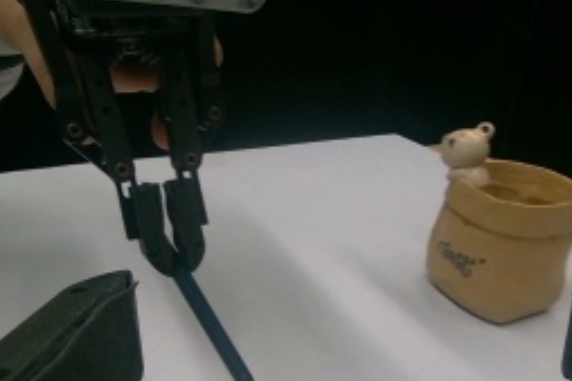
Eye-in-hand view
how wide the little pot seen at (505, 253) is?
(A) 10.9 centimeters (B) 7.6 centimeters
(B)
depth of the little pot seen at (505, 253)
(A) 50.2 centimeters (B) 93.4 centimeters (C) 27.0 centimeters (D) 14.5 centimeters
(C)
